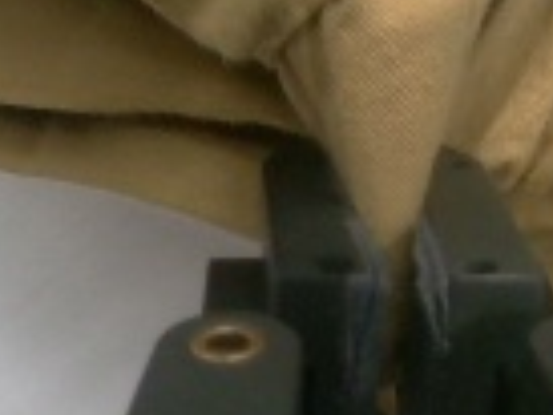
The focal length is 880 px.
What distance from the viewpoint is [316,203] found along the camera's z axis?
4.01 inches

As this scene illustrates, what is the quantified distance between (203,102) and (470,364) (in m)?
0.052

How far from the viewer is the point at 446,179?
10.5 centimetres

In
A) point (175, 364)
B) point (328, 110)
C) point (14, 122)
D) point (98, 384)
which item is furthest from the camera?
point (98, 384)

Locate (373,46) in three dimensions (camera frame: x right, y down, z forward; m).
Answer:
(0.010, -0.017, 0.094)

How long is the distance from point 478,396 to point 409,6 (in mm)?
41

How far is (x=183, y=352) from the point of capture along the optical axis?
7.8cm

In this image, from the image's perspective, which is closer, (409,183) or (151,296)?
(409,183)

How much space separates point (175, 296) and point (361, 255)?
0.483ft

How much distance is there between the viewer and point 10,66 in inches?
4.54

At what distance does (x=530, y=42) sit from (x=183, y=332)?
0.201 ft

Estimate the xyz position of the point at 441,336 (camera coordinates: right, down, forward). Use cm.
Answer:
(1.6, 1.3, 8.3)

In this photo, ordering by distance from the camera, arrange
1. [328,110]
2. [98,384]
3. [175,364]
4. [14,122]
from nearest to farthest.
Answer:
[175,364]
[328,110]
[14,122]
[98,384]

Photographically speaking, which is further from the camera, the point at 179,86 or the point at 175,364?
the point at 179,86

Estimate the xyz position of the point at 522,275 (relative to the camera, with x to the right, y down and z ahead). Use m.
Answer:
(0.023, 0.007, 0.082)

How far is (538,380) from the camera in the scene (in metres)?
0.074

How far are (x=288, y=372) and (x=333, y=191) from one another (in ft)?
0.113

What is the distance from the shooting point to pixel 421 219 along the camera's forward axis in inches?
3.79

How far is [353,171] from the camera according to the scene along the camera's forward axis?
0.325 ft

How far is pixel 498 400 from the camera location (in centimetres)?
8.4

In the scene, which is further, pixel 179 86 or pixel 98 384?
pixel 98 384

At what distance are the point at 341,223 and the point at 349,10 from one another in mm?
23

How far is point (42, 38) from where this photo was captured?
0.116 metres
